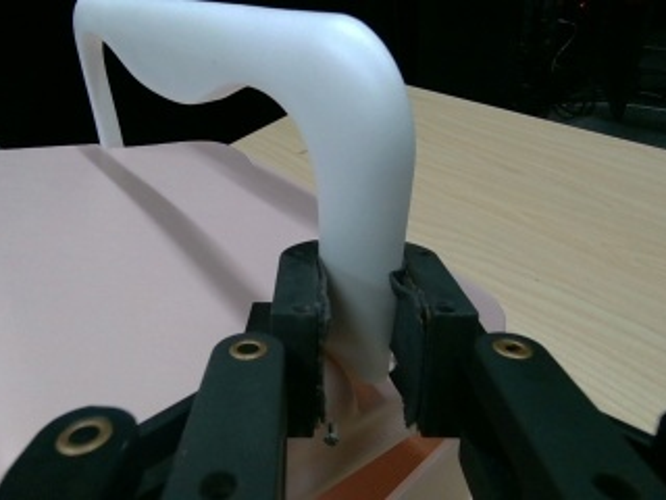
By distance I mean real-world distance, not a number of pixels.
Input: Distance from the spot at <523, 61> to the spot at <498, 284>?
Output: The real-world distance between the spot at <498, 284> and the spot at <523, 61> is approximately 171.4 centimeters.
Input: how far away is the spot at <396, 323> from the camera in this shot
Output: The estimated depth of the spot at <396, 323> from the camera is 9.0 centimeters.
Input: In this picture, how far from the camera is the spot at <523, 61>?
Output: Seen from the camera, the spot at <523, 61> lies at a depth of 177.5 centimeters.
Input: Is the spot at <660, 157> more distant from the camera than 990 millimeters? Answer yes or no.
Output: no
